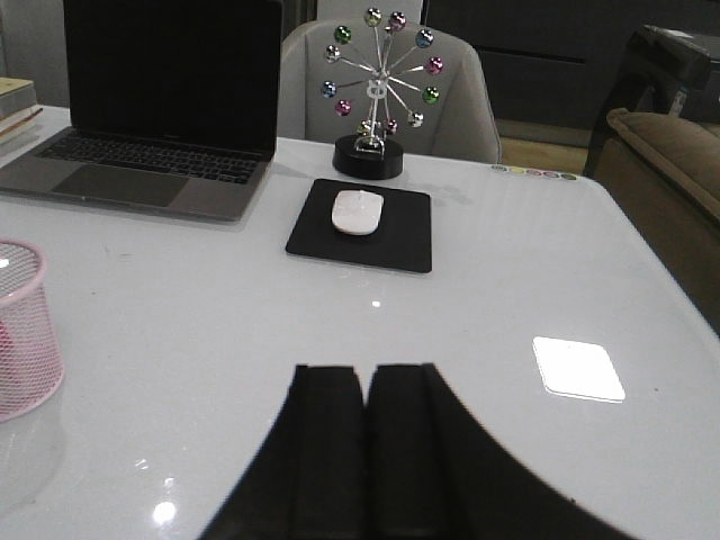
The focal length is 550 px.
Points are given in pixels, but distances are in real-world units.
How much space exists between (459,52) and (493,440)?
0.997m

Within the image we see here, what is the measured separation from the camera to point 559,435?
0.428m

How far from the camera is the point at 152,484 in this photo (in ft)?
1.169

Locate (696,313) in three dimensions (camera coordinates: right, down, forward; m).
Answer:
(0.364, 0.060, 0.597)

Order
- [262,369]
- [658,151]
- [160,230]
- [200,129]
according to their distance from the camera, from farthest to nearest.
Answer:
[658,151] → [200,129] → [160,230] → [262,369]

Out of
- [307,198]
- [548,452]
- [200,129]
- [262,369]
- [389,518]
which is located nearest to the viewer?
[389,518]

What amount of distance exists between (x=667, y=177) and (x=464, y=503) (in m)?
1.448

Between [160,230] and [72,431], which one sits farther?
[160,230]

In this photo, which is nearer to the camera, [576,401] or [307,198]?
[576,401]

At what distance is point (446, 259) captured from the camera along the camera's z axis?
635 mm

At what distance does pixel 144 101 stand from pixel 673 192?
3.716ft

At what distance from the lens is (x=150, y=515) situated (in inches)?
13.34

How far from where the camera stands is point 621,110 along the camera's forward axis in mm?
1622

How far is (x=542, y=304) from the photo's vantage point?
0.579 metres

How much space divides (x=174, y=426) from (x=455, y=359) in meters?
0.237

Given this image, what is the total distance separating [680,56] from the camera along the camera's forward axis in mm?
1696

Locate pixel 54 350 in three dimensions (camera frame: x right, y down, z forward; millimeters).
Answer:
(-221, 68, 408)

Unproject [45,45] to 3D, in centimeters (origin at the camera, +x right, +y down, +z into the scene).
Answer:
(-62.4, -42.5, 112.1)

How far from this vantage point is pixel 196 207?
2.146 ft

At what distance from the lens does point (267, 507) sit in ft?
0.240

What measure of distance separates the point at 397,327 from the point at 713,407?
0.275 meters

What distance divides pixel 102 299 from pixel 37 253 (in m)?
0.126

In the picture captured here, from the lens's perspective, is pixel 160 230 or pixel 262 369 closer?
pixel 262 369
